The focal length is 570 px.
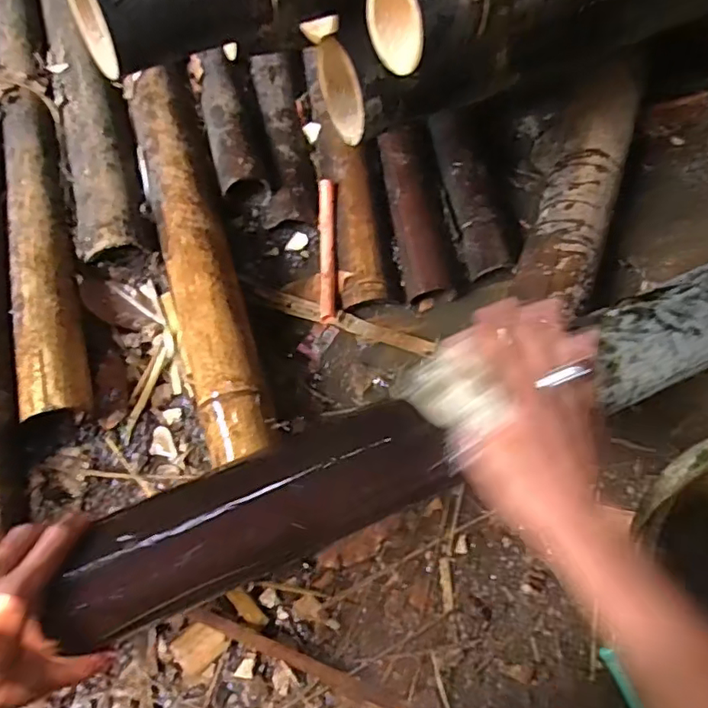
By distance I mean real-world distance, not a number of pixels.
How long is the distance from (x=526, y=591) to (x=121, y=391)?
19.24 inches

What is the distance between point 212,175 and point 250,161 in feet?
0.170

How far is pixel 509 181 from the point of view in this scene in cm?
82.3

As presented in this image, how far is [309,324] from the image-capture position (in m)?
0.726

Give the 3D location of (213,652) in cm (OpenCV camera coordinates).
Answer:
(-13.7, 29.1, 55.9)

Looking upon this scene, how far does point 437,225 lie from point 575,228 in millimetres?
170

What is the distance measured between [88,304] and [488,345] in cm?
45.0

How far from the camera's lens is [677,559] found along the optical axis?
564mm

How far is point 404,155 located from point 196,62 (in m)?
0.312

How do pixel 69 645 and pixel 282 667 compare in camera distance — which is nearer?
pixel 69 645

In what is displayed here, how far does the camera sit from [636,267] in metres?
0.746

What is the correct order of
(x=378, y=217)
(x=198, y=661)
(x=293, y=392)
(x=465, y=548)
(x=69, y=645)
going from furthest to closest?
(x=378, y=217) → (x=293, y=392) → (x=465, y=548) → (x=198, y=661) → (x=69, y=645)

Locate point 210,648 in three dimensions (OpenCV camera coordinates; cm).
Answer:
(-14.1, 28.7, 56.0)

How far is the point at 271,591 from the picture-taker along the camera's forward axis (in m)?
0.586

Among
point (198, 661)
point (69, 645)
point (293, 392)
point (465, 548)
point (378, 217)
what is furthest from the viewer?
point (378, 217)

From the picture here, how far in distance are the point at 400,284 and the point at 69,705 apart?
571 mm

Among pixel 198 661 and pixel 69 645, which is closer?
pixel 69 645

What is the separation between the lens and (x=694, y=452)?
0.474 meters

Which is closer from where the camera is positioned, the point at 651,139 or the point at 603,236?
the point at 603,236

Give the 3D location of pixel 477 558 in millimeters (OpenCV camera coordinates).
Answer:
(133, 221, 617)

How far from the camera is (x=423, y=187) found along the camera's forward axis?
2.481 feet

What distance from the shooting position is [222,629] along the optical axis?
56.8 cm

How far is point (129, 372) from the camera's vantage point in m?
0.650
